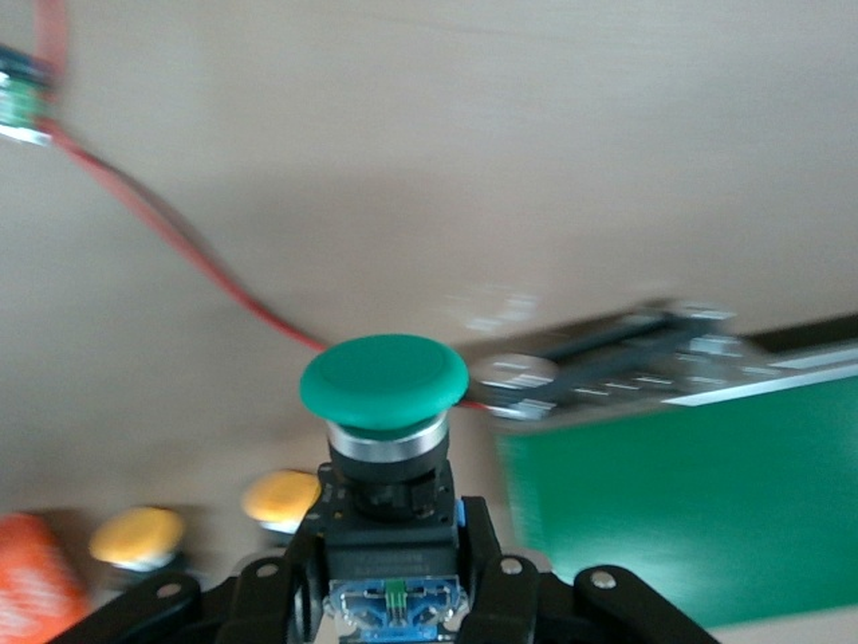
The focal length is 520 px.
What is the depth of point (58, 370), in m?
0.29
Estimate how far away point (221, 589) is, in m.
0.12
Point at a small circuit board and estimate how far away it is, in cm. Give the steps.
Position in the image: (24, 79)
Opposite edges: (25, 55), (25, 141)
Apparent size = 141 - 55 = 86 px
Real size ≈ 3.7 cm
Distance = focal length · real size / apparent size = 520 · 3.7 / 86 = 22.4 cm
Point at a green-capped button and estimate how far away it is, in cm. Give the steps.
Position in the image: (385, 383)
Opposite edges: (300, 382), (467, 382)
Apparent size = 467 - 300 = 167 px
Real size ≈ 3.9 cm
Distance = focal length · real size / apparent size = 520 · 3.9 / 167 = 12.1 cm
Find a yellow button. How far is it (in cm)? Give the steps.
Position in the image: (282, 497)
Opposite edges: (281, 471), (281, 523)
Apparent size = 523 - 471 = 52 px
Real size ≈ 3.1 cm
Distance = focal length · real size / apparent size = 520 · 3.1 / 52 = 31.0 cm
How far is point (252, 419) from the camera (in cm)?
30.4
